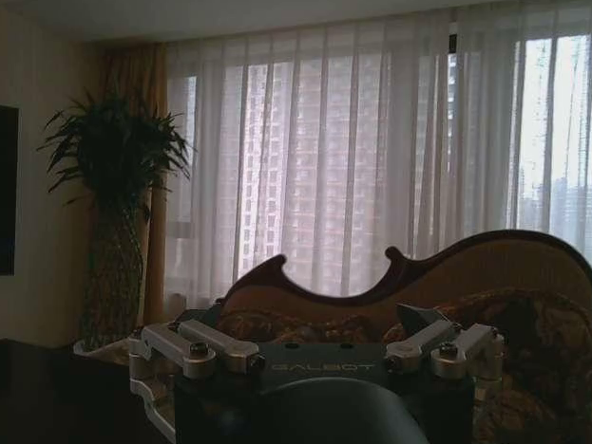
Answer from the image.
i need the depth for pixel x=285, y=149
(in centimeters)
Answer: ~252.1 cm.
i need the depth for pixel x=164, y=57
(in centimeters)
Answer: ~273.4 cm.
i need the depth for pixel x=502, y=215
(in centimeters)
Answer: ~213.7 cm.
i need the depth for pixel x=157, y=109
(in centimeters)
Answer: ~266.3 cm.
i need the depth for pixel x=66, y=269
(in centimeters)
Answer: ~267.0 cm.
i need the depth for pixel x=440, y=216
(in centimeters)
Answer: ~223.0 cm.
